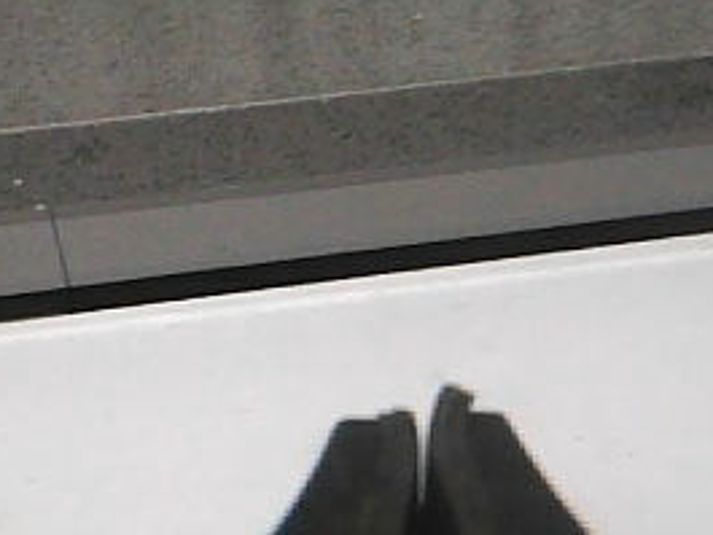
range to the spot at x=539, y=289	591 mm.
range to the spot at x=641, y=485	478 mm.
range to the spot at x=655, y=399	518 mm.
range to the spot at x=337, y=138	572 mm.
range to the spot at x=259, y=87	574 mm.
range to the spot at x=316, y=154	575 mm.
